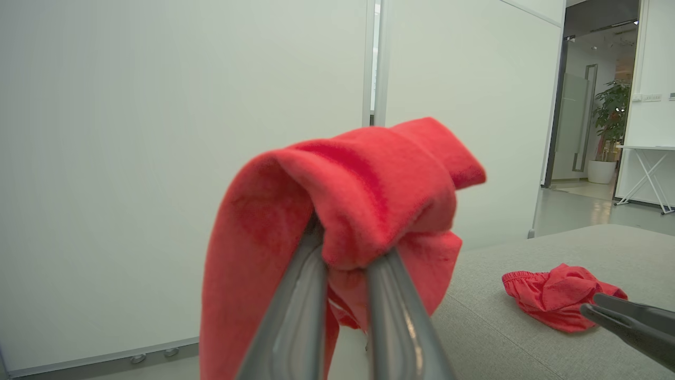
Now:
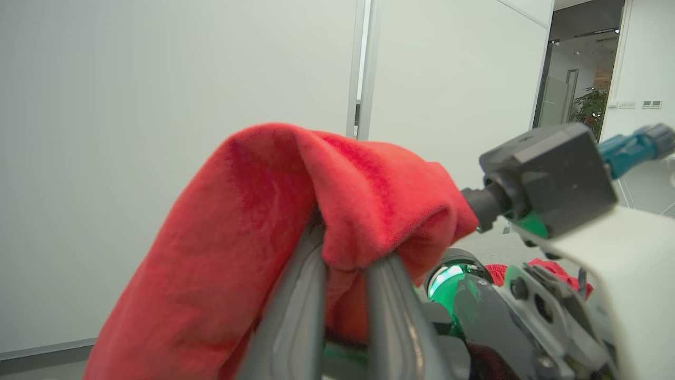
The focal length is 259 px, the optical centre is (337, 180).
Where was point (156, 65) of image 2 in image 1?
[180, 88]
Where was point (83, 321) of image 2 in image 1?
[115, 333]
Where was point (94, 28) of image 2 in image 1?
[122, 57]
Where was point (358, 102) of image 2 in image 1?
[372, 113]
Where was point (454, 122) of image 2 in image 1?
[470, 126]
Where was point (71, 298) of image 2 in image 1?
[105, 311]
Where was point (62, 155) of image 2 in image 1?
[96, 175]
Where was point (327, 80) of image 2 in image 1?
[340, 92]
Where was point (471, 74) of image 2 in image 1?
[485, 77]
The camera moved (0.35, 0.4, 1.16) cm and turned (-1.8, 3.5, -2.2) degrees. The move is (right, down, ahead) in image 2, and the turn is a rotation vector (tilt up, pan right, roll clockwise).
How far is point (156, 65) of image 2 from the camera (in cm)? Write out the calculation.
Match in image 1: (180, 88)
Lens distortion: small
With the camera's turn undone = (180, 88) rotated by (1.8, -3.5, 2.2) degrees = (159, 68)
Parallax in x = 159 − 156 = 3 px, too small to triangulate
Estimated depth ≈ 57.8 cm
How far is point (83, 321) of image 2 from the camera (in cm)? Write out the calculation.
Match in image 1: (115, 333)
Lens distortion: too large to triangulate
Estimated depth ≈ 60.8 cm
